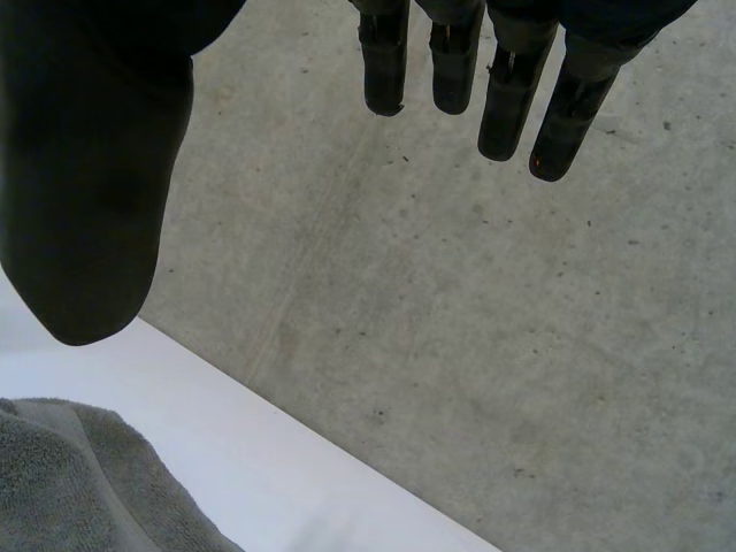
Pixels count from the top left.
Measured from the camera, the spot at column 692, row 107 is 56.1 centimetres away.
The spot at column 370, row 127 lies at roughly 67.7 centimetres from the camera.
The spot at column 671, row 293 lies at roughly 56.4 centimetres from the camera.
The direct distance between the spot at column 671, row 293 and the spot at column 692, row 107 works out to 23.5 centimetres.
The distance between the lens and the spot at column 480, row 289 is 63.0 centimetres.
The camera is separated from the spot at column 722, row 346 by 54.8 centimetres.
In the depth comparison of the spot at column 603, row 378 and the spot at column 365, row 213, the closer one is the spot at column 603, row 378.
